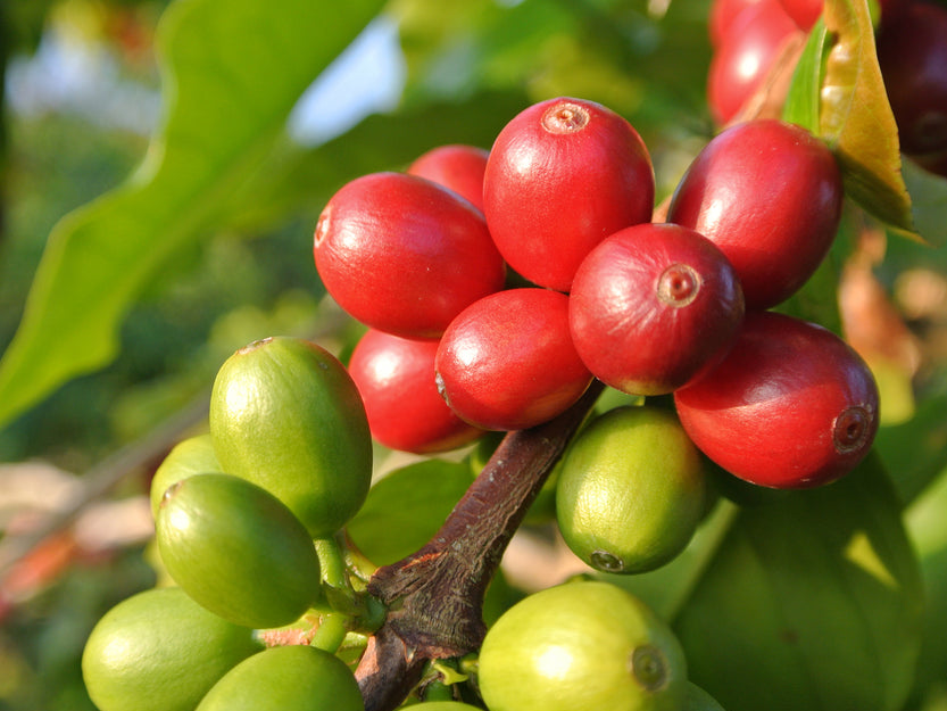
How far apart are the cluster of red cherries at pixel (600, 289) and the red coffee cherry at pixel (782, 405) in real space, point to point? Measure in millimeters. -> approximately 17 mm
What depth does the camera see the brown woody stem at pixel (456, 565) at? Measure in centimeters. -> approximately 9.7 cm
